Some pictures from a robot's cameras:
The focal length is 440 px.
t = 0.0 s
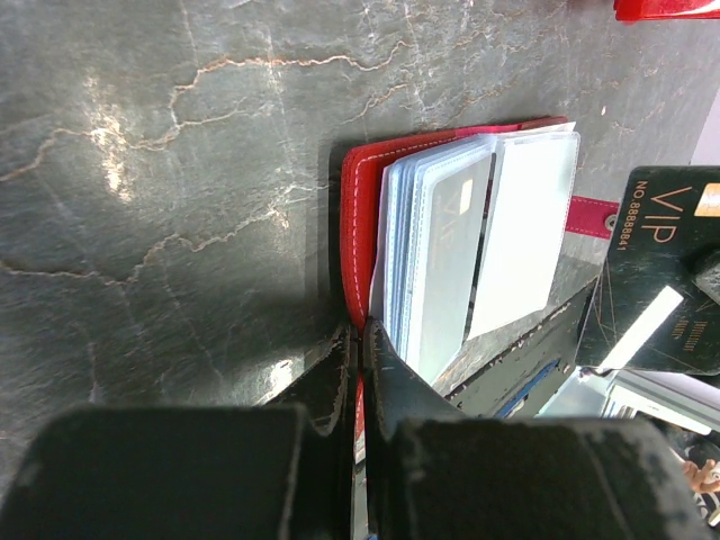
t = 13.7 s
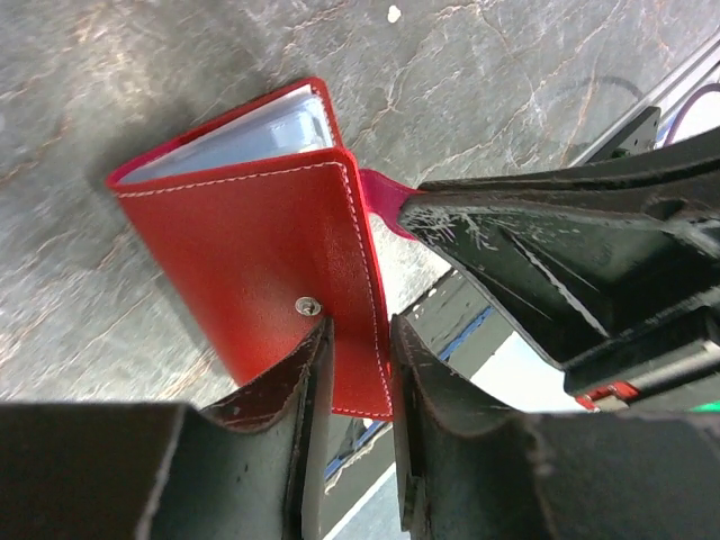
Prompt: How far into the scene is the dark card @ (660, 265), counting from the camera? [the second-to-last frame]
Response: roughly 14.7 cm

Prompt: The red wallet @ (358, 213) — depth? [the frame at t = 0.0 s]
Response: roughly 12.3 cm

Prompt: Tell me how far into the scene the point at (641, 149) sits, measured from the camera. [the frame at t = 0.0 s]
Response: roughly 38.1 cm

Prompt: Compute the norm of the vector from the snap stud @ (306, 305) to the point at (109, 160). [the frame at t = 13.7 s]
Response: roughly 7.3 cm

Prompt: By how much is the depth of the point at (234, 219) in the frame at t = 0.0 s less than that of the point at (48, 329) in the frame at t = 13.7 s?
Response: 3.1 cm

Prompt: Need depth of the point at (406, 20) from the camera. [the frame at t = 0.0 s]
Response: roughly 12.4 cm

